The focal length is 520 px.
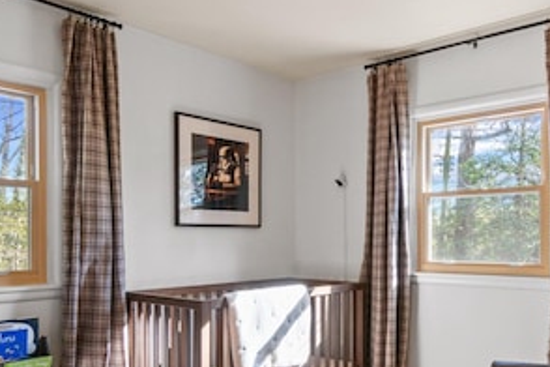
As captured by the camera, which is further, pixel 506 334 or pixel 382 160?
pixel 382 160

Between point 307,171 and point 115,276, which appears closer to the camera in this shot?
point 115,276

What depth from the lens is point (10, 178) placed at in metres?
2.84

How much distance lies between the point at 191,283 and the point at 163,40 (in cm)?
152

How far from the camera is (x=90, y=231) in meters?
2.81

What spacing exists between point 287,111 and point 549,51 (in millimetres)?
2005

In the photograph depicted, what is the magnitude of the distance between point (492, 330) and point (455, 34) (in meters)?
1.80

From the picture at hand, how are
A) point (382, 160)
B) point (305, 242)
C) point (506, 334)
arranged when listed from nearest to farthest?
point (506, 334)
point (382, 160)
point (305, 242)

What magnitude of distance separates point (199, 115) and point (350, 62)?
44.4 inches

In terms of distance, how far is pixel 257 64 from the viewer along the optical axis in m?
3.87

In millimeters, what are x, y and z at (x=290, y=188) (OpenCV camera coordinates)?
(150, 49, 4116)

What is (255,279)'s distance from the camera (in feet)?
12.4

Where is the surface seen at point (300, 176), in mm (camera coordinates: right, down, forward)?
(223, -39, 4098)

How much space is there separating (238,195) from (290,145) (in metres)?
0.69

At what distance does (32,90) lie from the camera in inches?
116

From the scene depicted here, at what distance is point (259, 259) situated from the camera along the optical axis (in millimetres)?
3834

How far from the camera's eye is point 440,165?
3.34 m

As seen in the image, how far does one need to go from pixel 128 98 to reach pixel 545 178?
2.45 meters

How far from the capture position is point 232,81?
12.4ft

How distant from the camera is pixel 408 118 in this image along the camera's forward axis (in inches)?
133

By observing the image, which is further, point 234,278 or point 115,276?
point 234,278

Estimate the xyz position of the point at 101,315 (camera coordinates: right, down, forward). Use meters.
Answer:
(-0.87, 0.69, 2.78)

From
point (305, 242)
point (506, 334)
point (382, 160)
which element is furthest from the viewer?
point (305, 242)
